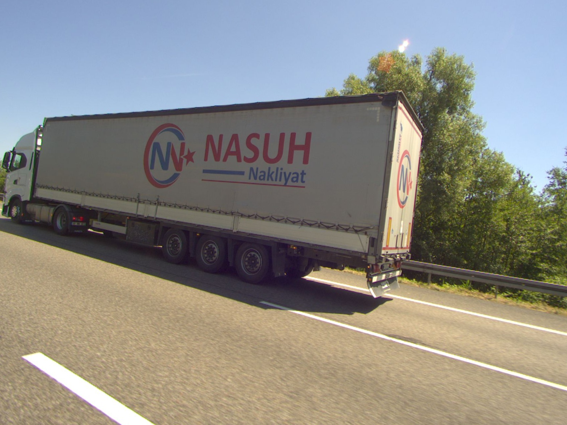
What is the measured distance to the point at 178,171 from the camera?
9.46 meters

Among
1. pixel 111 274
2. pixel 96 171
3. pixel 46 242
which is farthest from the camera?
pixel 96 171

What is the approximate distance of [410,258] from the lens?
619 cm

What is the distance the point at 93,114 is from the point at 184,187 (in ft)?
16.9

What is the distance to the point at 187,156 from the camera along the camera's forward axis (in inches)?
368

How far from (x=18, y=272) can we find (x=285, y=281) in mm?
4961

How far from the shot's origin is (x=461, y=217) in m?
29.5

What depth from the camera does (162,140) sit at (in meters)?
9.96

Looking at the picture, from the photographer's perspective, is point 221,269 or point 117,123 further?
point 117,123

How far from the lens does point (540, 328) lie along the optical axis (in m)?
7.30

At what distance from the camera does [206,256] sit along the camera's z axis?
29.1ft

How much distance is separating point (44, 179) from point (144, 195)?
591 cm

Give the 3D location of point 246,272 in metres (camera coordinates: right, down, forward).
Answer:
(-0.87, 1.34, 8.10)

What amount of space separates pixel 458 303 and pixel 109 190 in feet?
34.9

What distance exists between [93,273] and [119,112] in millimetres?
5961

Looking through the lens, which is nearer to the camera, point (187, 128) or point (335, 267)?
point (335, 267)

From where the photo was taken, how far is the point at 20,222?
602 inches

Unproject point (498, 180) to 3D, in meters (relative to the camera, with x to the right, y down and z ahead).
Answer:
(14.59, -2.08, 23.73)

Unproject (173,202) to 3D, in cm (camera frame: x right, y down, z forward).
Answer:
(-294, -25, 940)

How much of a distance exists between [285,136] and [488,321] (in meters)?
5.80

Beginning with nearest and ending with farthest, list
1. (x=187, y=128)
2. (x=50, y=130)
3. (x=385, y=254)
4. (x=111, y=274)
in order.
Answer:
(x=385, y=254) < (x=111, y=274) < (x=187, y=128) < (x=50, y=130)

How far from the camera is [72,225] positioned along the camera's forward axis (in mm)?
11983

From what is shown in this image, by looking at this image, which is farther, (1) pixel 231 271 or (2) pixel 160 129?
(2) pixel 160 129
